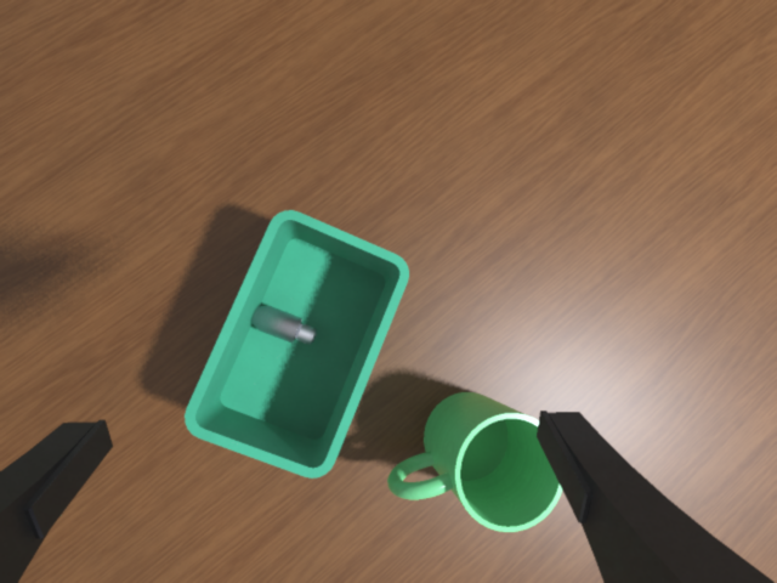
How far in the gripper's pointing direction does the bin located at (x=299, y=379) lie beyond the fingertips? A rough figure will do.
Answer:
21 centimetres.
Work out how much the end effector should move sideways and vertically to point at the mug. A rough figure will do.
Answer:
Right 10 centimetres, down 20 centimetres.
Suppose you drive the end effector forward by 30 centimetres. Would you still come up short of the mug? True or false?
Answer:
False.
